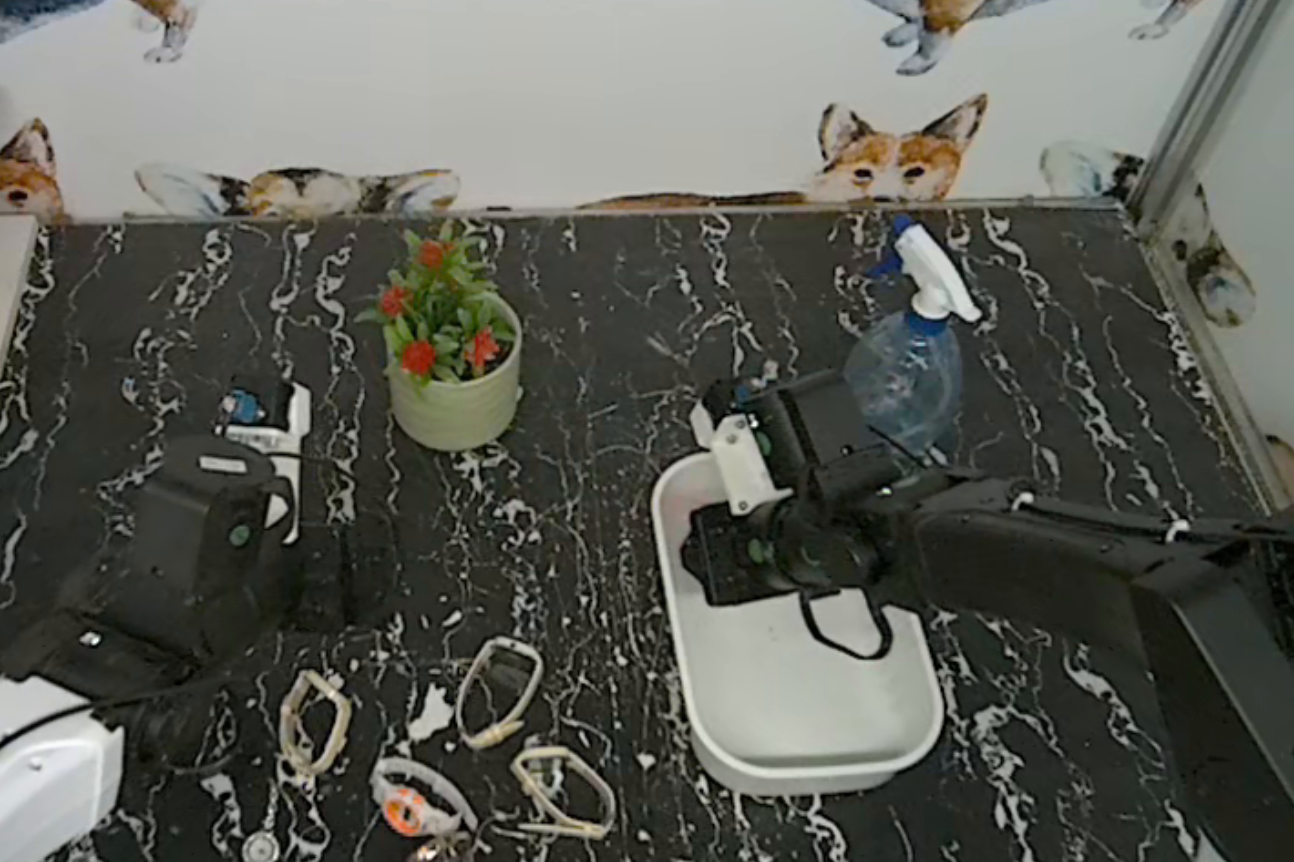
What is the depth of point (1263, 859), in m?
0.51
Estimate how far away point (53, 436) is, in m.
1.09
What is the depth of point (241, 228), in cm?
124.3
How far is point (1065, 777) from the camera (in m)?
0.91
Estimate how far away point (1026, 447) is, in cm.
108.2
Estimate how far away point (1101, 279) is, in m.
1.20
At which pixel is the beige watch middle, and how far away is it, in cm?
(496, 689), 94.8 cm
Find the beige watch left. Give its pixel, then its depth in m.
(292, 746), 0.915 m
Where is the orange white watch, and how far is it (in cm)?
(414, 802), 86.8 cm
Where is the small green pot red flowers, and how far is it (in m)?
(452, 338), 1.002 m
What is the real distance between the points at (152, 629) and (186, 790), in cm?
30.1
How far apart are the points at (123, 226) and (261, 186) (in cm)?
13.2
